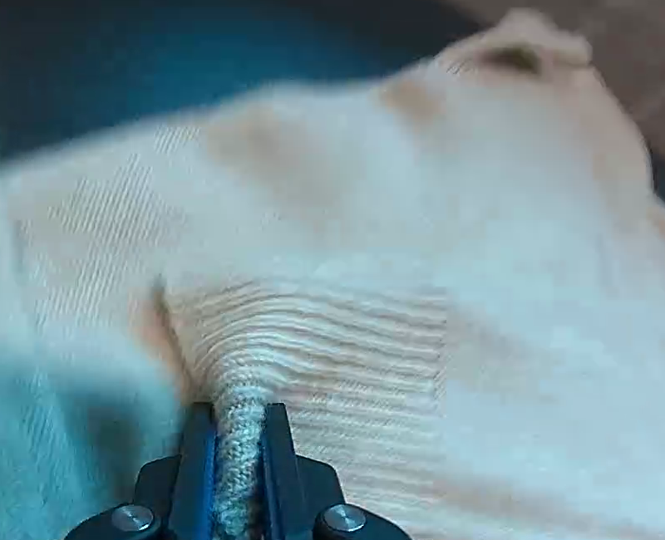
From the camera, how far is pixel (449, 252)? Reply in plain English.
0.177 metres or so.
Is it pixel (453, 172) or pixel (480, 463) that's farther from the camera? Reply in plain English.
The farther one is pixel (453, 172).
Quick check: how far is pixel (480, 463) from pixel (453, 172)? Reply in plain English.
About 0.113 metres apart.
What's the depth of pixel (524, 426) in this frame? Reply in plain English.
Looks like 0.159 metres.
